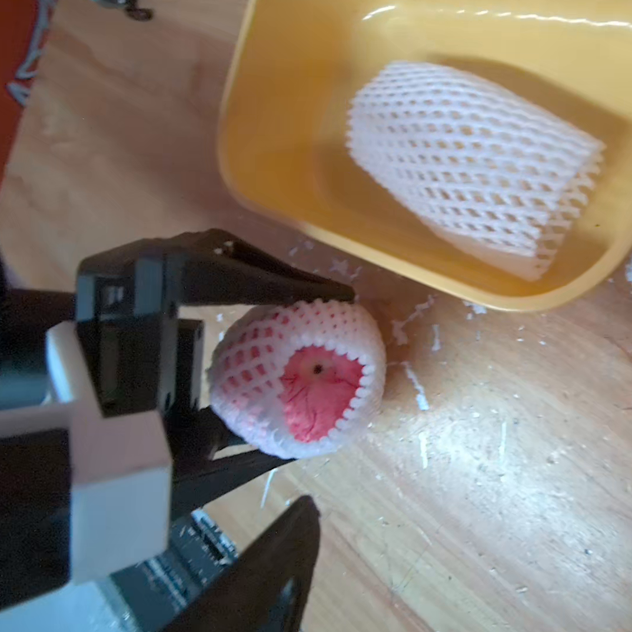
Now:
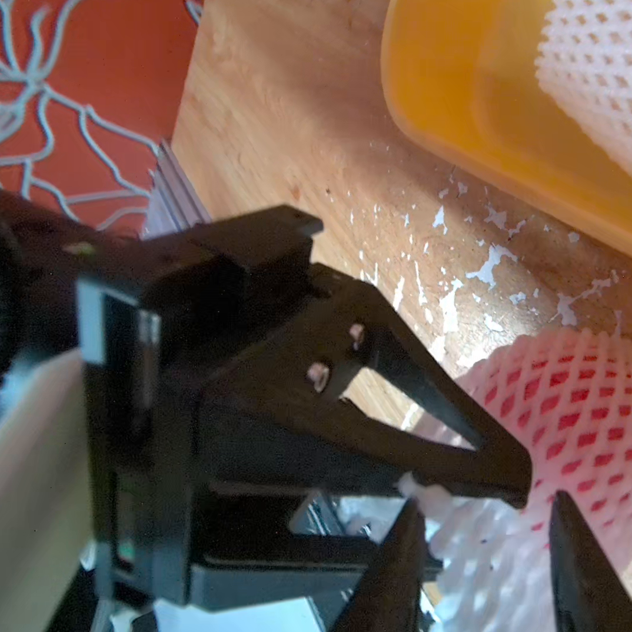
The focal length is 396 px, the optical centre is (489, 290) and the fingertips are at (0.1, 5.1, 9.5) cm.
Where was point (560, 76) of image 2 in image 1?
[365, 154]
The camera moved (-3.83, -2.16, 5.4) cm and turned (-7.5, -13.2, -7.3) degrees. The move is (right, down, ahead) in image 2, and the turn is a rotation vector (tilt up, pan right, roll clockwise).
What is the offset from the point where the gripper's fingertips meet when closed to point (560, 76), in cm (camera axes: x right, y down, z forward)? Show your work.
Match in image 1: (365, 154)
Lens distortion: small
Corrected for the turn = (365, 154) rotated by (7.5, 13.2, 7.3) degrees = (477, 90)
Shift in x = 477 - 560 = -83 px
Pixels from centre = 477 - 489 = -12 px
Depth = (focal length · move right - pixels from centre · move ahead) / shift = (396 · (-3.83) - (-12) · 5.4) / (-83) = (-1516.68 - (-64.8)) / (-83) = -1451.88 / (-83) = 17.5 cm
Right of the camera ≈ 3.2 cm
Down from the camera ≈ -8.8 cm
From the fingertips = (right, down, depth) - fingertips = (3.2, -8.8, 17.5) - (0.1, 5.1, 9.5) = (3.1, -13.9, 8.0) cm
Is that point where the fingertips would close? no
